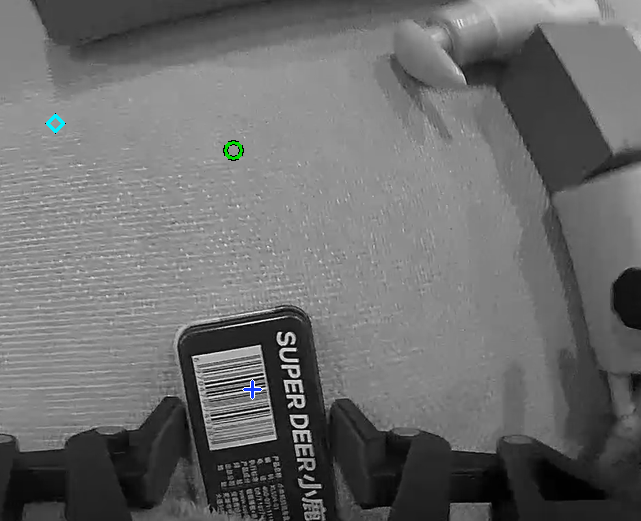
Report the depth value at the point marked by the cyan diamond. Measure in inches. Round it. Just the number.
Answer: 7
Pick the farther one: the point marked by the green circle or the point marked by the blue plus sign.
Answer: point marked by the green circle
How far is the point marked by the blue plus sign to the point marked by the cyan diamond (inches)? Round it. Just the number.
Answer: 5
